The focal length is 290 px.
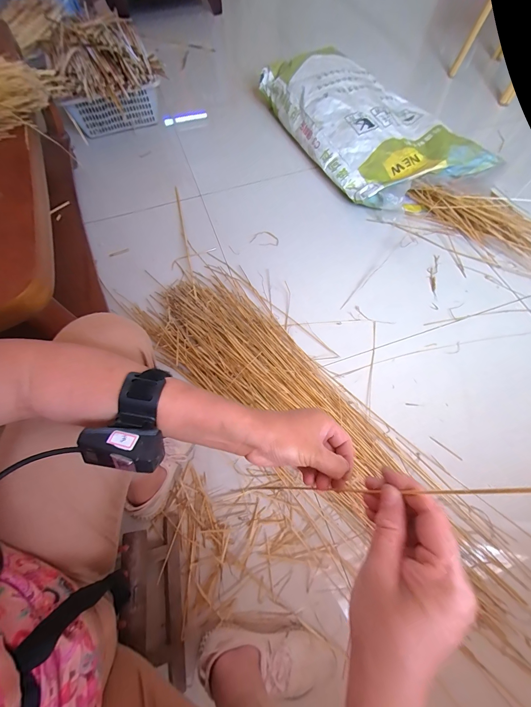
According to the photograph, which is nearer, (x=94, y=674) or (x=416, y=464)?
(x=94, y=674)

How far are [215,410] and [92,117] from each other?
146.9cm

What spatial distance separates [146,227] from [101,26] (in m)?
0.780

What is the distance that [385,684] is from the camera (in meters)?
0.164

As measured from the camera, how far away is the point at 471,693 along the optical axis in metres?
0.517

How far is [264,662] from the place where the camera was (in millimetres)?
470

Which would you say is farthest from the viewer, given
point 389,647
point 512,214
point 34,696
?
point 512,214

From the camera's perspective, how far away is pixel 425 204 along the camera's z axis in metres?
1.010

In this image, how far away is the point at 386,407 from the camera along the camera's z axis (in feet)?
2.394

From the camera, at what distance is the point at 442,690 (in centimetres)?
52.1

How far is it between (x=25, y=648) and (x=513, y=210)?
1386 mm

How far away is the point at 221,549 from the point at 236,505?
8.6 cm

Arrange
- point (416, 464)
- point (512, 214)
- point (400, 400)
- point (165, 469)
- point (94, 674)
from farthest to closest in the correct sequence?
point (512, 214) > point (400, 400) > point (416, 464) > point (165, 469) > point (94, 674)

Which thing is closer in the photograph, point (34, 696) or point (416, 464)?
point (34, 696)

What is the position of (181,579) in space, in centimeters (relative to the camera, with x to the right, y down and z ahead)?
(-16.9, 45.4, 57.4)

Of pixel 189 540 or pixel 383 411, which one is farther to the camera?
pixel 383 411

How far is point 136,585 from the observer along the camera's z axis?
1.429 feet

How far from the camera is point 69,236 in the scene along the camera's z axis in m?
0.932

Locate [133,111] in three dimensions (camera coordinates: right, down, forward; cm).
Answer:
(-54.3, -99.6, 117.8)

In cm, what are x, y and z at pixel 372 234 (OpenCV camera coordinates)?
(38.7, -43.0, 103.2)

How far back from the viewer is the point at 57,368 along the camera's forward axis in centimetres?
26.5

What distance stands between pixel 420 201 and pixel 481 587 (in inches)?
43.25

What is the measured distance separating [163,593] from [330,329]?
0.717 meters
